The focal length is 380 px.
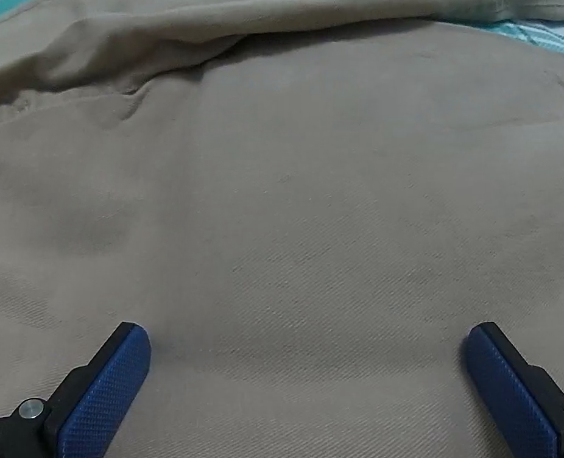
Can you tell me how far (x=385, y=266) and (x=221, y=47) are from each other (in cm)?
12.6

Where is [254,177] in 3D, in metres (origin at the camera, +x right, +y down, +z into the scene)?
(-0.009, -0.018, 0.129)

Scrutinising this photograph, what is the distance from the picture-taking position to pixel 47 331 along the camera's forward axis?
105mm

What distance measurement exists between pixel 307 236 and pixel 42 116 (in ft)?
0.433

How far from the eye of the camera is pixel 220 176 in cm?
13.0

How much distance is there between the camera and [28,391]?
0.304ft

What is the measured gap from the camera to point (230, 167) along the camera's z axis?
0.132m

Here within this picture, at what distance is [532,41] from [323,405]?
0.247 m

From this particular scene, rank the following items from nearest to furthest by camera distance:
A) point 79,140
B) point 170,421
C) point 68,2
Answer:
point 170,421
point 79,140
point 68,2

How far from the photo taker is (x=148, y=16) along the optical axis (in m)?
0.147

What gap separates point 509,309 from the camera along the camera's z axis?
101mm

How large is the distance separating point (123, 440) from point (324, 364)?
0.060 m

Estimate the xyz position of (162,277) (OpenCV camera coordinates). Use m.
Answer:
(-0.038, 0.015, 0.115)

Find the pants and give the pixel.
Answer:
[311,183]

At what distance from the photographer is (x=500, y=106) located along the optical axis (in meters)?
0.144

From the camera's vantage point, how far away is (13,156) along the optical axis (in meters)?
0.132

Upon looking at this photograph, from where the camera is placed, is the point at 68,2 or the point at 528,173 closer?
the point at 528,173

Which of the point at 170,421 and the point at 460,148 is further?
the point at 460,148
